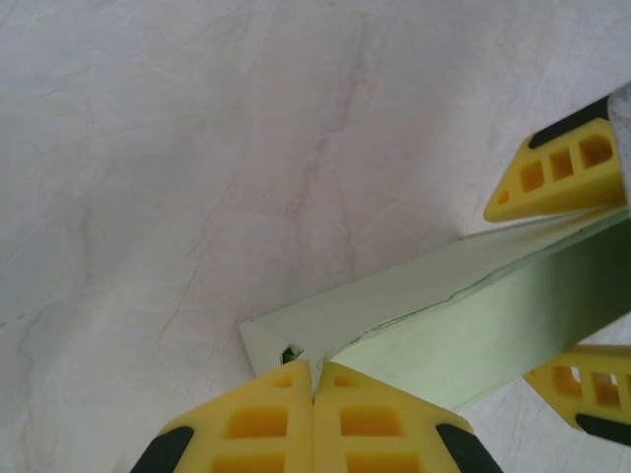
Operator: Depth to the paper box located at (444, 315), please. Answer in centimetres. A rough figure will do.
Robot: about 12 centimetres
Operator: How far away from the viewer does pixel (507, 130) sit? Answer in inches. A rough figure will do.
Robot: about 11 inches
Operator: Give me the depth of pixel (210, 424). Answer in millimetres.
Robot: about 63 millimetres
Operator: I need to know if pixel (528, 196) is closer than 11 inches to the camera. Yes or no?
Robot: yes
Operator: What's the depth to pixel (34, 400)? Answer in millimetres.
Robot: about 179 millimetres
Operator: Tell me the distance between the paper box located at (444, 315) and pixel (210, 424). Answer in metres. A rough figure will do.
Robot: about 0.08 metres
